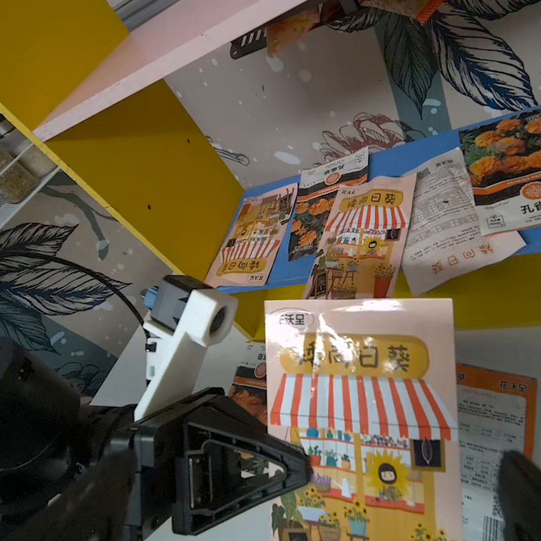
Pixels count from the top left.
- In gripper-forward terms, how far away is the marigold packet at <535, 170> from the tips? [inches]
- 13 in.
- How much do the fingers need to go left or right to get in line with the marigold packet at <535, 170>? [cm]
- 23 cm right.
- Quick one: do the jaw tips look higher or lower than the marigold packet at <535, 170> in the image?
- Lower.
